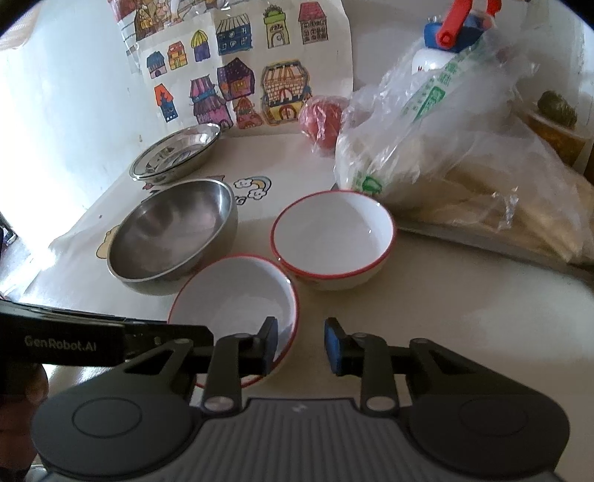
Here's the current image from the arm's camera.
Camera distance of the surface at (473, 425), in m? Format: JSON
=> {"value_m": 0.042}
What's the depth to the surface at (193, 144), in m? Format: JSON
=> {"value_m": 0.426}
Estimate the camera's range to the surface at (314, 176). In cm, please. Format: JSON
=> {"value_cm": 31.3}
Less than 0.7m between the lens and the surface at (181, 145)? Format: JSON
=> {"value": true}
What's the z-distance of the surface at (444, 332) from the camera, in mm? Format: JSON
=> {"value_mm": 165}
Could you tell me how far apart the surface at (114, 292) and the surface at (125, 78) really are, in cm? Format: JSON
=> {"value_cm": 44.4}
